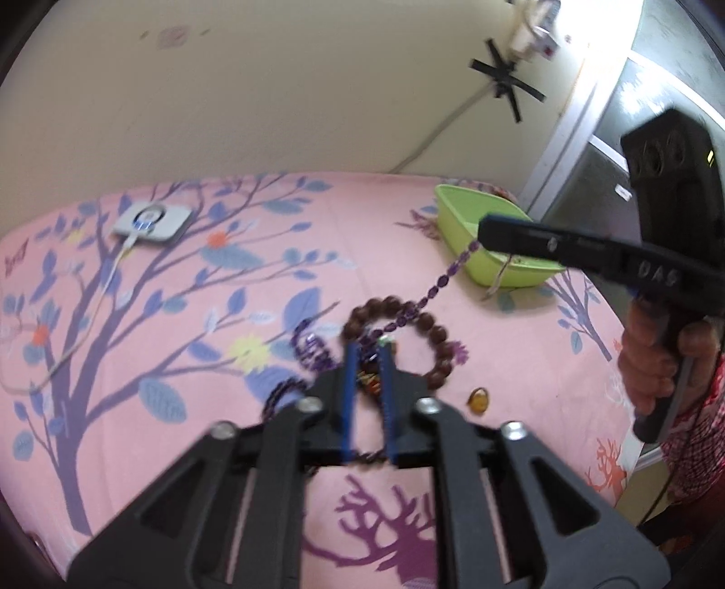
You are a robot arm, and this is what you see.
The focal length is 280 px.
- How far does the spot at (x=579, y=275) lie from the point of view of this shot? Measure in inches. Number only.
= 17.1
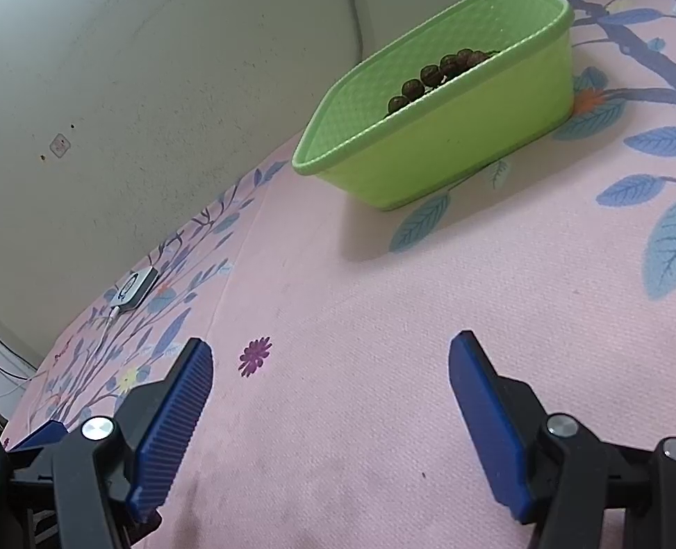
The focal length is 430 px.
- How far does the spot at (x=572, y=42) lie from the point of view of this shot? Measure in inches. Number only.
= 9.1
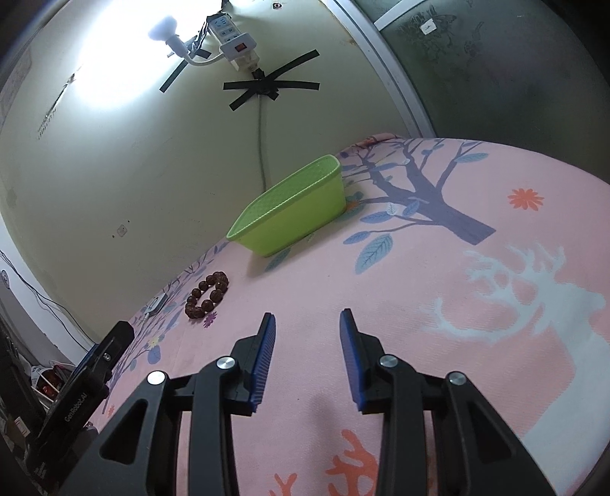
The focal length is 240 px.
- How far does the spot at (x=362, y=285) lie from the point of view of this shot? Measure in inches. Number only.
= 6.7
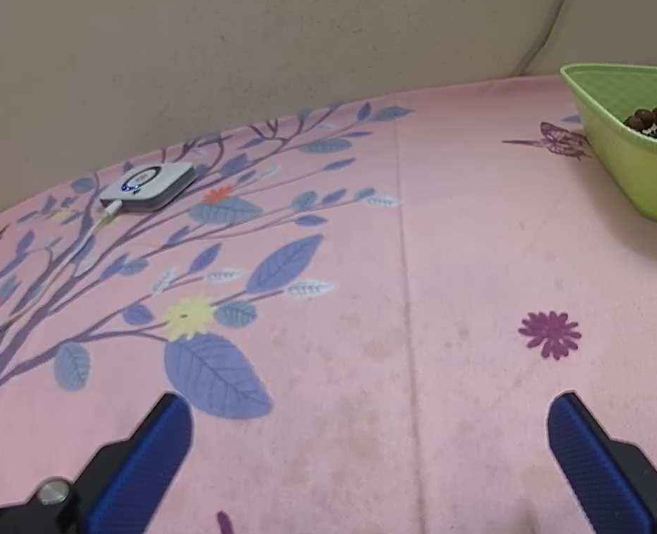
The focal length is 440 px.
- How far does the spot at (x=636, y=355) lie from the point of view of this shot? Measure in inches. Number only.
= 5.5
